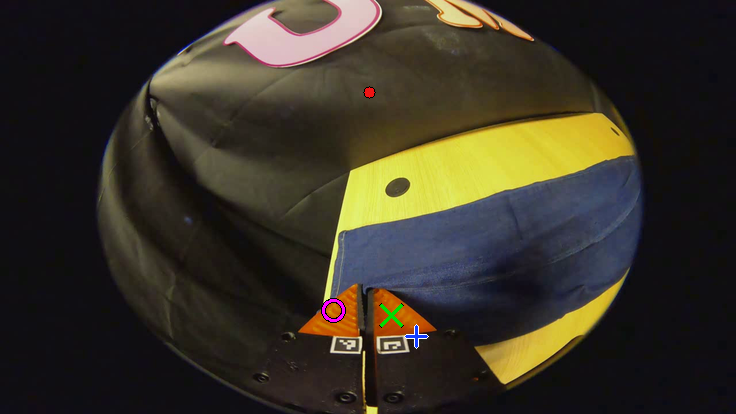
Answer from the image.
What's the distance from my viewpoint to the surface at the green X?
8.6 cm

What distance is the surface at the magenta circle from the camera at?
9.0 cm

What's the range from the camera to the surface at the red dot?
18.7 cm

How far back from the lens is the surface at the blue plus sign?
6.0 cm

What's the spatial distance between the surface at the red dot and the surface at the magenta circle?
25.5 cm

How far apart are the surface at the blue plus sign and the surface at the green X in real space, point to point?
2.7 cm

